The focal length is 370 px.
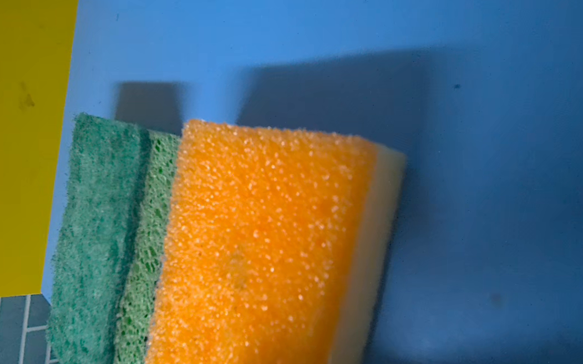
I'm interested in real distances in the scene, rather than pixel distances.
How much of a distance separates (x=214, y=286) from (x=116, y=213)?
0.071m

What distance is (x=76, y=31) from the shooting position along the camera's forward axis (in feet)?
0.844

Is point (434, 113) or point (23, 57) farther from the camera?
point (23, 57)

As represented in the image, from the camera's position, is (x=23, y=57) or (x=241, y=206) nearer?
(x=241, y=206)

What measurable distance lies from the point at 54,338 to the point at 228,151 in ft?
0.516

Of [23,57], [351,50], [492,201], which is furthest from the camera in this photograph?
[23,57]

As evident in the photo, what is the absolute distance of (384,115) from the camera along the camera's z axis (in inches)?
3.89

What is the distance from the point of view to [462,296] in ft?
0.268

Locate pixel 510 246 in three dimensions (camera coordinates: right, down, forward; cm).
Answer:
(4.4, 1.3, 7.7)

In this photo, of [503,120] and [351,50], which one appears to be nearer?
[503,120]

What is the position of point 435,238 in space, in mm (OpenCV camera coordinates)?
(33, 13, 87)

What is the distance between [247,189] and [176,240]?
0.115 feet

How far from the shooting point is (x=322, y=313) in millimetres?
80

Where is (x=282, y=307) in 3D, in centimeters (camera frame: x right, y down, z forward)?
(-0.2, 2.8, 8.7)

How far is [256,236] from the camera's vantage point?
95 millimetres

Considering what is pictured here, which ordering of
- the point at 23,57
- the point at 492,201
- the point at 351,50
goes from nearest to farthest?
the point at 492,201 < the point at 351,50 < the point at 23,57

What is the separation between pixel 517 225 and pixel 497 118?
0.021 m

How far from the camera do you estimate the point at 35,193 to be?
0.253 m

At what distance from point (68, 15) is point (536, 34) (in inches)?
10.83

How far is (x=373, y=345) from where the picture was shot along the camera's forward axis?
9.3 cm

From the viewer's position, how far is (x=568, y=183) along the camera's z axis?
0.073 m

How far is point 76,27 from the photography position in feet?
0.839

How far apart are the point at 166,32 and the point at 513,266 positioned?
0.536ft
